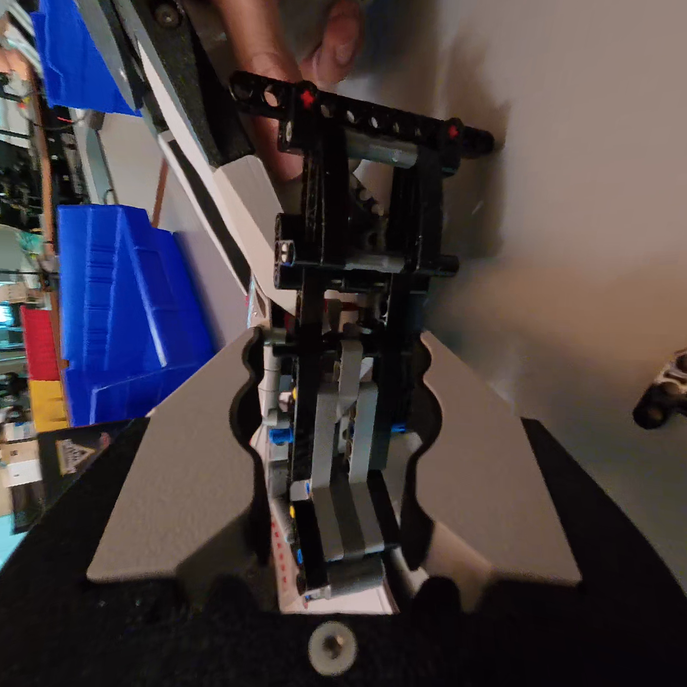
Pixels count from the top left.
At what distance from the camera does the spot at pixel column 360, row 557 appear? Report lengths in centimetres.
The depth is 13.9 cm.
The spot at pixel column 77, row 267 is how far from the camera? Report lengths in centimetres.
About 44.8 cm.
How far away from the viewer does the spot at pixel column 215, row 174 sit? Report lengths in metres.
Depth: 0.126 m.
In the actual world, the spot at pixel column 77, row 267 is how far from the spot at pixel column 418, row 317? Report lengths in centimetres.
Around 45.0 cm.
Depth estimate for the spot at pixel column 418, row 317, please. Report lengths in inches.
Roughly 5.7 in from the viewpoint.
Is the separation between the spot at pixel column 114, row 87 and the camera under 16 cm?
No
